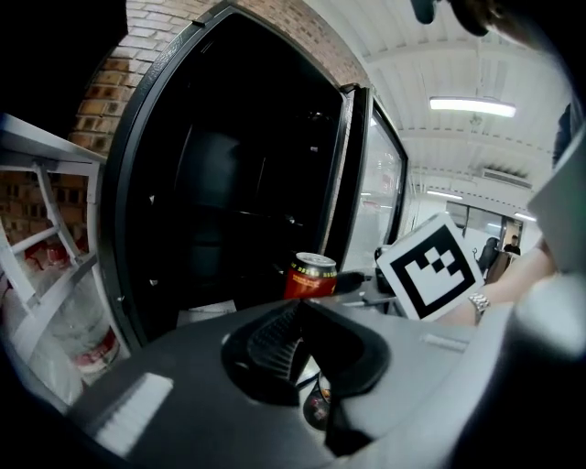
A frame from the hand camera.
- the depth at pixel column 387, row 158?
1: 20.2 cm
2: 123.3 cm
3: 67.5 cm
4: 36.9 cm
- 4
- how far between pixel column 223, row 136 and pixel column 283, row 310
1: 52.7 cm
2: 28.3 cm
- 1
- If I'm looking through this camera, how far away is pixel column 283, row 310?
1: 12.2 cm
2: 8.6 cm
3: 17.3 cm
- 2
